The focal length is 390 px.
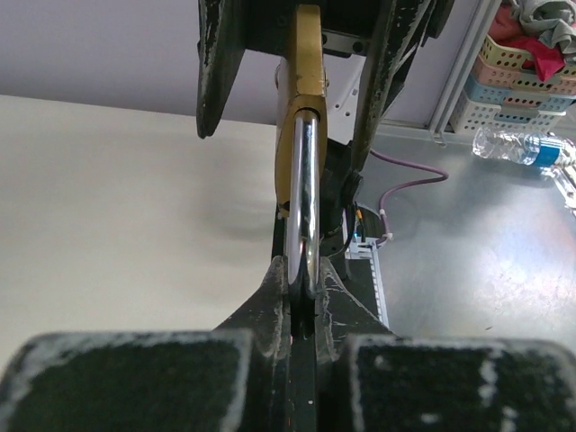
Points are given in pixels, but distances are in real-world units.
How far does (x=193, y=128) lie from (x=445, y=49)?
48.0 cm

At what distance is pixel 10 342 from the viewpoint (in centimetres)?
41.9

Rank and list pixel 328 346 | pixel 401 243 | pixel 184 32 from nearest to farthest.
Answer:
pixel 328 346 < pixel 401 243 < pixel 184 32

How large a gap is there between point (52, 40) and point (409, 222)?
0.691 meters

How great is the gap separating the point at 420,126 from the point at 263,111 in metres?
0.325

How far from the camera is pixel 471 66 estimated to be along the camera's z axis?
2.233ft

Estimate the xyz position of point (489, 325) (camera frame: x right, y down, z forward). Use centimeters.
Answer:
(25.8, 14.0, 47.8)

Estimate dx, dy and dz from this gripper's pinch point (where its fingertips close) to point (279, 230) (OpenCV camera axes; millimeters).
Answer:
(-18, 3, 406)

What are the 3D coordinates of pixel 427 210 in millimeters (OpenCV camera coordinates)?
(229, -10, 618)

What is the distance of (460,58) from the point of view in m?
0.677

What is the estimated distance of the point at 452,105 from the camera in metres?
0.733

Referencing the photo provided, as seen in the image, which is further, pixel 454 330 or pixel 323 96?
pixel 454 330

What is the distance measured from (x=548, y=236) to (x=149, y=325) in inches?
23.90

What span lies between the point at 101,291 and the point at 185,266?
100mm

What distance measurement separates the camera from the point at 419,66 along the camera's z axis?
0.705 m

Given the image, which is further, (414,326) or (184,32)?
(184,32)

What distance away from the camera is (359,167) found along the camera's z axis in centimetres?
15.7

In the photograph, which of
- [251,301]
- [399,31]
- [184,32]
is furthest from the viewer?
[184,32]

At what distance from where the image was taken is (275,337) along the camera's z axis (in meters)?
0.077

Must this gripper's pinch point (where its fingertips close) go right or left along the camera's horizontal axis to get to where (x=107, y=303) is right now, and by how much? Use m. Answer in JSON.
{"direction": "left", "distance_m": 0.214}

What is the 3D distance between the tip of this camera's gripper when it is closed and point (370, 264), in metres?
0.397

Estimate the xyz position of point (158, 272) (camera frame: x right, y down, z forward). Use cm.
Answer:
(-16.1, 7.1, 49.5)

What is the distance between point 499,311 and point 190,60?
657 millimetres

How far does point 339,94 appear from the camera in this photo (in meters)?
0.452

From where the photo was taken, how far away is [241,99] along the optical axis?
76.7cm

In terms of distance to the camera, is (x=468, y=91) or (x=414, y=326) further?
(x=468, y=91)

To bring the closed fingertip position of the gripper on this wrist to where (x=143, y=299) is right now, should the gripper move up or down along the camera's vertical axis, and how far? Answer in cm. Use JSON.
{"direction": "down", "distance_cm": 8.0}
